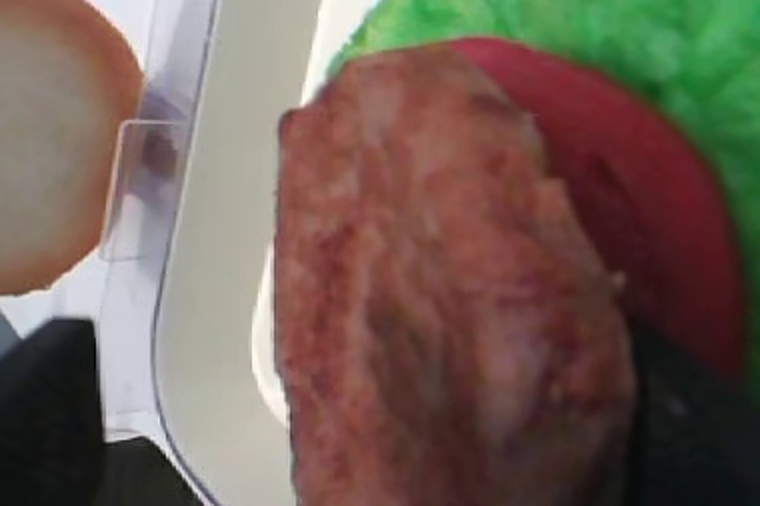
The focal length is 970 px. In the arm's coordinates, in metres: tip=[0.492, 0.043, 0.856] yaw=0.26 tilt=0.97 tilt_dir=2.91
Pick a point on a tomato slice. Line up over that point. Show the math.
Tomato slice: pixel (661, 231)
Going straight down, the gripper lands at: (342, 379)
Error right in the image ≈ 0.025 m
Error up in the image ≈ 0.019 m
Image right, in the arm's axes = (cos(yaw), sin(yaw)) = (cos(0.26), sin(0.26)) = (0.966, 0.257)
Image up, in the arm's axes = (-sin(yaw), cos(yaw)) = (-0.257, 0.966)
Move = error right · image right + error up · image up = 0.025 · (0.966, 0.257) + 0.019 · (-0.257, 0.966) = (0.019, 0.025) m
New position = tip + move = (0.492, 0.043) + (0.019, 0.025) = (0.511, 0.068) m
Distance to move = √(0.019² + 0.025²) = 0.031 m
Lined up already (within 0.02 m)? 0.031 ≥ 0.02, so no
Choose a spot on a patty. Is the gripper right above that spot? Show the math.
Patty: pixel (453, 371)
Going straight down, the gripper lands at: (342, 379)
Error right in the image ≈ 0.022 m
Error up in the image ≈ 0.005 m
Image right, in the arm's axes = (cos(yaw), sin(yaw)) = (cos(0.26), sin(0.26)) = (0.966, 0.257)
Image up, in the arm's axes = (-sin(yaw), cos(yaw)) = (-0.257, 0.966)
Move = error right · image right + error up · image up = 0.022 · (0.966, 0.257) + 0.005 · (-0.257, 0.966) = (0.020, 0.010) m
New position = tip + move = (0.492, 0.043) + (0.020, 0.010) = (0.512, 0.053) m
Distance to move = √(0.020² + 0.010²) = 0.022 m
Lined up (within 0.02 m)? 0.022 ≥ 0.02, so no
